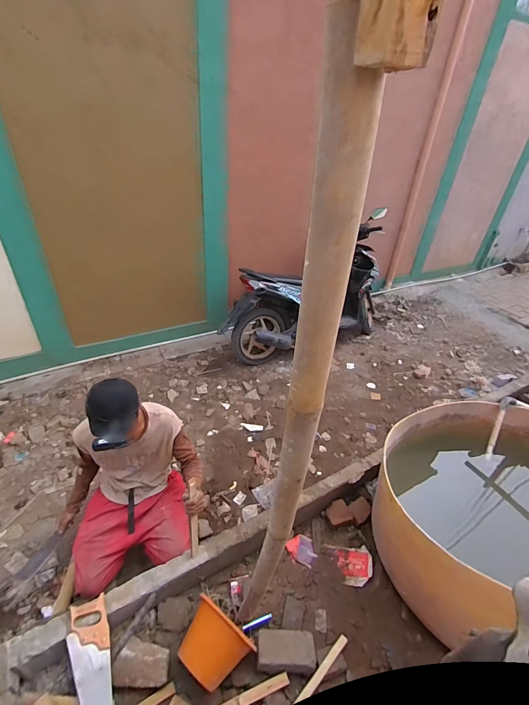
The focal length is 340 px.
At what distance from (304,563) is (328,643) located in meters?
0.28

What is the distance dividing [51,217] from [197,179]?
971mm

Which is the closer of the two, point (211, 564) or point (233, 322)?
point (211, 564)

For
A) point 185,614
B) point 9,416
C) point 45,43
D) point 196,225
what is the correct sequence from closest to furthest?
1. point 185,614
2. point 45,43
3. point 9,416
4. point 196,225

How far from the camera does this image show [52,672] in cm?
110.7

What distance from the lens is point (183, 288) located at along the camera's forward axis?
2.78 m

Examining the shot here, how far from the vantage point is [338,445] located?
2.19 m

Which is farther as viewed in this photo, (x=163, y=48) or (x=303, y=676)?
(x=163, y=48)

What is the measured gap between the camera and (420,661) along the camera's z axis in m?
1.20

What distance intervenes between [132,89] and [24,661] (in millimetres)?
2574

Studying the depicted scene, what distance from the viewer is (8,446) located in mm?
2003

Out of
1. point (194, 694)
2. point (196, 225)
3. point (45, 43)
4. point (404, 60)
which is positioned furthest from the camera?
point (196, 225)

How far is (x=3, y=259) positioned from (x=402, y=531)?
2.78 metres

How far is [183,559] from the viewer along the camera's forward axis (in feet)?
4.23

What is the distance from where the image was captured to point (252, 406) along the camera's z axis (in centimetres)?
242.7

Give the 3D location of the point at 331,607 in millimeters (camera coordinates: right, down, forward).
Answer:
(270, 1029, 1353)

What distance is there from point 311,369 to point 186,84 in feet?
7.45

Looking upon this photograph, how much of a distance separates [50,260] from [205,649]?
227.0 cm

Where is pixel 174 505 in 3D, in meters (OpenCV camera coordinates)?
(-0.407, 0.690, 1.511)

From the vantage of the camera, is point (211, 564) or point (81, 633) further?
point (211, 564)

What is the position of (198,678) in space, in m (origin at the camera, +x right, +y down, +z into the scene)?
(-0.211, 1.046, 1.076)

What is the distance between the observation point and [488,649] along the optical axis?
59.7 cm

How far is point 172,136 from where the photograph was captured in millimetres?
2139
